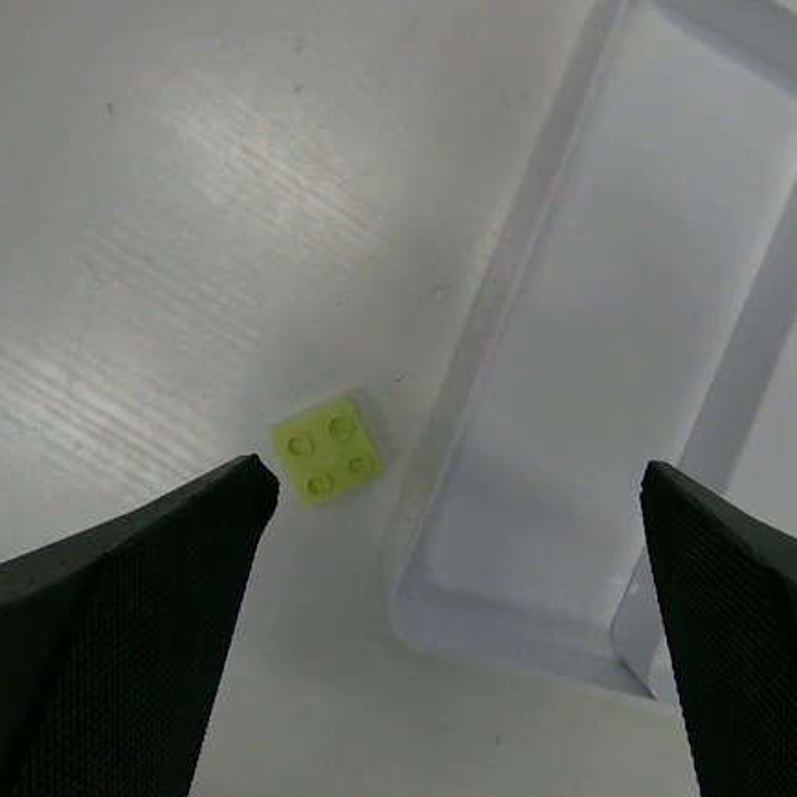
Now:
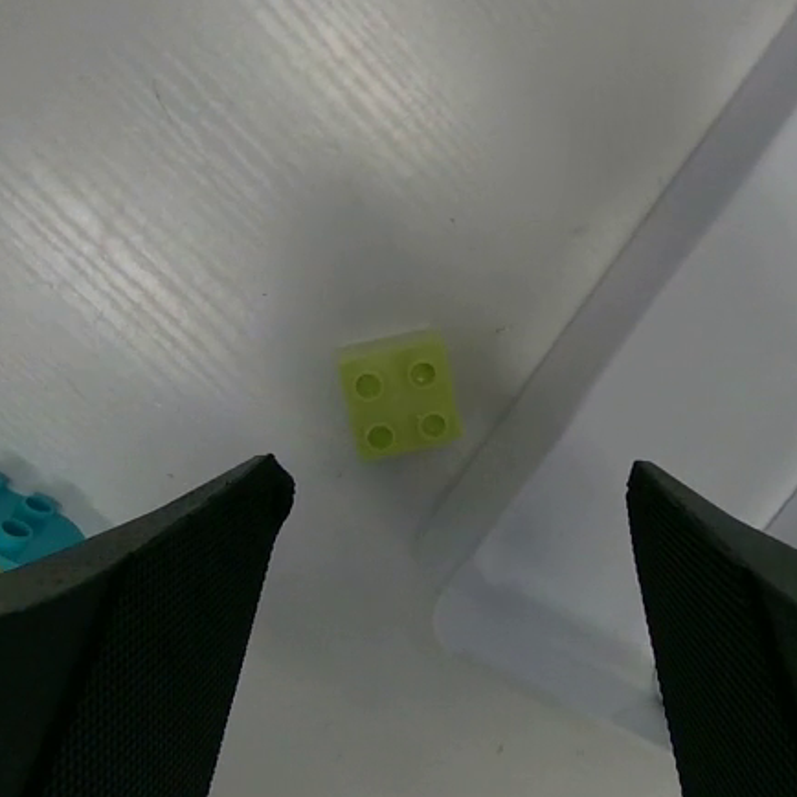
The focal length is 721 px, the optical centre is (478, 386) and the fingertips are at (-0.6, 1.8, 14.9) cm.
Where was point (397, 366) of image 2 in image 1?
[317, 425]
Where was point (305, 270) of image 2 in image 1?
[232, 370]
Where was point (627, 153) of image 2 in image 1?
[463, 220]
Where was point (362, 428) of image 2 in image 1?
[302, 481]
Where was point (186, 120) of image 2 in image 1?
[114, 279]
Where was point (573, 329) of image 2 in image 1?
[456, 365]
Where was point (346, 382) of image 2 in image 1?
[280, 447]
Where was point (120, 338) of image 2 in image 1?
[98, 458]
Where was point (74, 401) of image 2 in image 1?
[71, 517]
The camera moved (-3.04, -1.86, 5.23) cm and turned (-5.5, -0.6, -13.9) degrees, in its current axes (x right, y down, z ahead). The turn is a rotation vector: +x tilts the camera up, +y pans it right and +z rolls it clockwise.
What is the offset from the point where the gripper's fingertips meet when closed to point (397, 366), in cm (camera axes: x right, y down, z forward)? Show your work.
Match in image 1: (317, 425)
Lens distortion: small
Without the rotation = (317, 425) rotated by (5.5, 0.6, 13.9) degrees = (328, 317)
Disparity in x = 328 - 397 = -69 px
Pixels from centre = 328 - 478 = -150 px
Depth = (focal length · move right - pixels from centre · move ahead) / disparity = (721 · (-3.04) - (-150) · 5.23) / (-69) = (-2191.84 - (-784.5)) / (-69) = -1407.34 / (-69) = 20.4 cm
Right of the camera = (x - centre x) · depth / focal length = (397 - 478) · 20.4 / 721 = -2.3 cm
Down from the camera = (y - centre y) · depth / focal length = (366 - 386) · 20.4 / 721 = -0.6 cm
Offset = (right, down, depth) - fingertips = (-2.3, -0.6, 20.4) - (-0.6, 1.8, 14.9) = (-1.7, -2.4, 5.5) cm
Would the fingertips close on that exact spot? no
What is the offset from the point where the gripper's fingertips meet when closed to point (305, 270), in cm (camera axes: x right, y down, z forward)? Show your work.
Match in image 1: (232, 370)
Lens distortion: small
Without the rotation = (232, 370) rotated by (5.5, 0.6, 13.9) degrees = (257, 243)
Disparity in x = 257 - 305 = -48 px
Pixels from centre = 257 - 478 = -221 px
Depth = (focal length · move right - pixels from centre · move ahead) / disparity = (721 · (-3.04) - (-221) · 5.23) / (-48) = (-2191.84 - (-1155.83)) / (-48) = -1036.01 / (-48) = 21.6 cm
Right of the camera = (x - centre x) · depth / focal length = (305 - 478) · 21.6 / 721 = -5.2 cm
Down from the camera = (y - centre y) · depth / focal length = (270 - 386) · 21.6 / 721 = -3.5 cm
Offset = (right, down, depth) - fingertips = (-5.2, -3.5, 21.6) - (-0.6, 1.8, 14.9) = (-4.6, -5.3, 6.7) cm
Would the fingertips close on that exact spot? no
